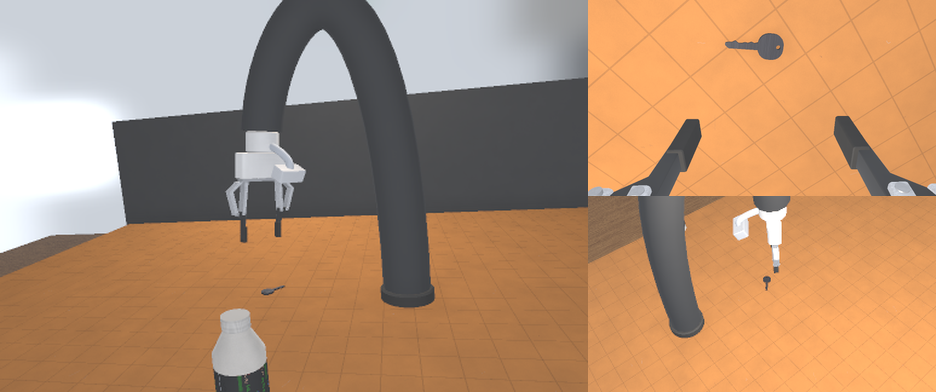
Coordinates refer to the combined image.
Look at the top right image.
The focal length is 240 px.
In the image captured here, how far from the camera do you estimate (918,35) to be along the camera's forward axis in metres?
0.224

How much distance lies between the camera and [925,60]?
23.6 cm

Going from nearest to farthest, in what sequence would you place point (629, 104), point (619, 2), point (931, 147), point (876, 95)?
point (619, 2) < point (629, 104) < point (876, 95) < point (931, 147)

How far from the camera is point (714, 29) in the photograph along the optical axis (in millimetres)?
203

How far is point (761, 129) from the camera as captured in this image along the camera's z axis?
251 mm

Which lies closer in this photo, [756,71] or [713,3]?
[713,3]

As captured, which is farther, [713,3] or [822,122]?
[822,122]

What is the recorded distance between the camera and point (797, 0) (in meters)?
0.200

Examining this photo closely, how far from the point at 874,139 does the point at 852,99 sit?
63mm

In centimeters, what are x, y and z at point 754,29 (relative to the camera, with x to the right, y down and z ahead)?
(-0.7, -6.0, 20.6)

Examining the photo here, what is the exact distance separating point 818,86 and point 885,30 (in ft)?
0.255

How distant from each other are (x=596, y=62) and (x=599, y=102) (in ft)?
0.127

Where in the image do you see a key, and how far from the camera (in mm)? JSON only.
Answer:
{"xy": [762, 46], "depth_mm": 210}

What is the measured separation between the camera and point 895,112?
25.9 cm

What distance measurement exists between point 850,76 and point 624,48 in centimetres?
20.7

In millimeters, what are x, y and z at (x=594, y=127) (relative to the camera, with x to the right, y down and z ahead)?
(-163, 29, 231)

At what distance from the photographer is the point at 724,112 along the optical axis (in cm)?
23.8

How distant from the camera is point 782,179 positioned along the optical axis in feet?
0.932
